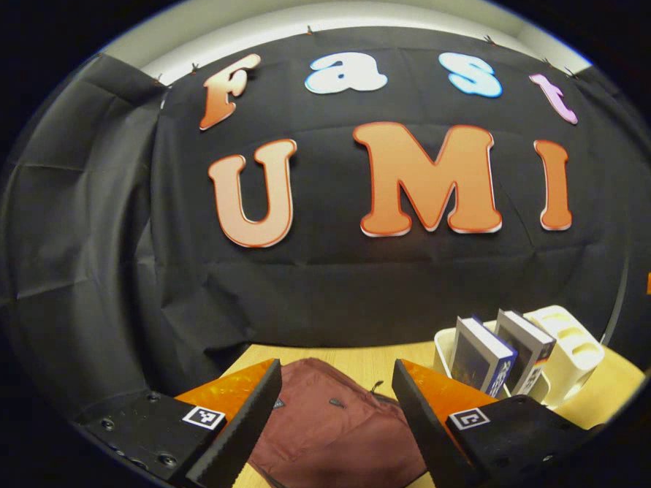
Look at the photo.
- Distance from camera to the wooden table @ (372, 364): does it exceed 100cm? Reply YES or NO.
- NO.
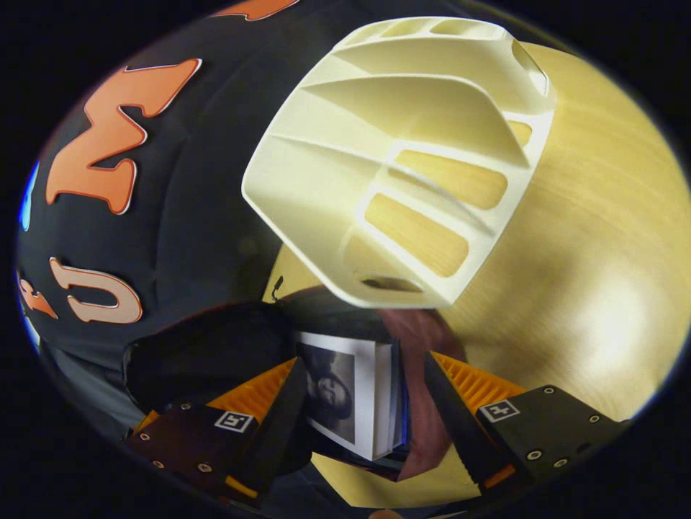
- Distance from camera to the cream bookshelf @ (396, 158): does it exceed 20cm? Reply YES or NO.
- YES.
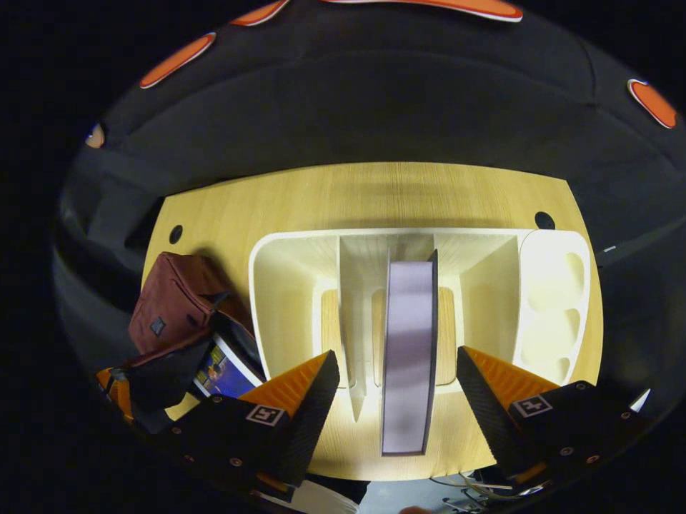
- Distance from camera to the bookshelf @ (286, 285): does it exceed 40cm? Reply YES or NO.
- NO.
